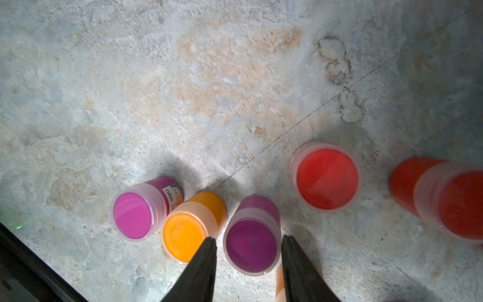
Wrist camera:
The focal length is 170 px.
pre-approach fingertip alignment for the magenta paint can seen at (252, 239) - Right: 0.3 centimeters; up: 0.6 centimeters
